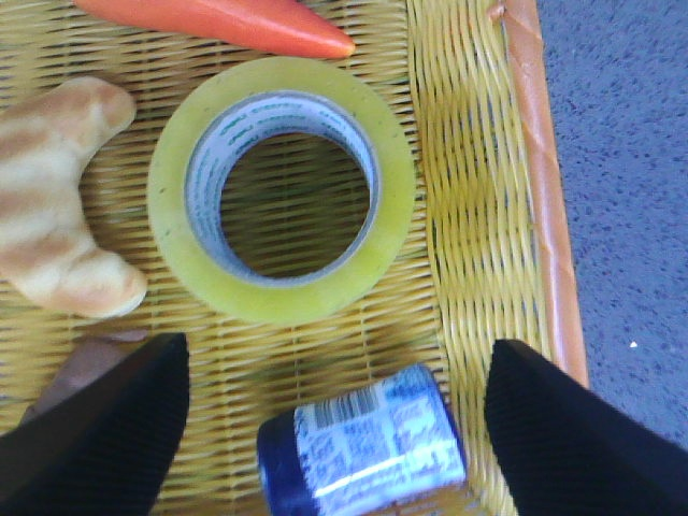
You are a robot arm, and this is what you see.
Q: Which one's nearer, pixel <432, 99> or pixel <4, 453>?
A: Pixel <4, 453>.
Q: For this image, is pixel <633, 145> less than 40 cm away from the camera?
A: Yes.
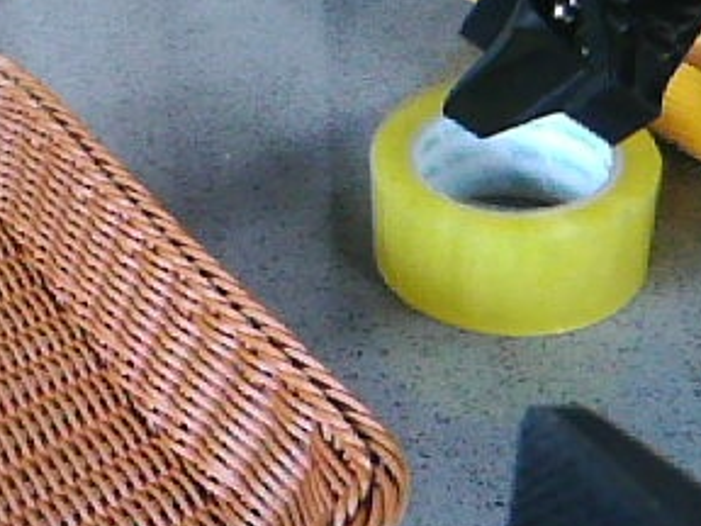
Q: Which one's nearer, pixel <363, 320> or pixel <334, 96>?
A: Pixel <363, 320>.
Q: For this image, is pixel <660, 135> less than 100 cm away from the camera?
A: Yes.
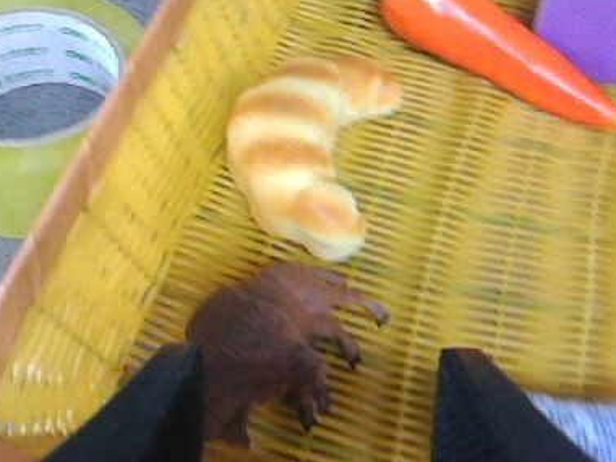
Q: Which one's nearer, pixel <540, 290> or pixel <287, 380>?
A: Pixel <287, 380>.
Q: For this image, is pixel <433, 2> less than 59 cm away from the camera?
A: Yes.
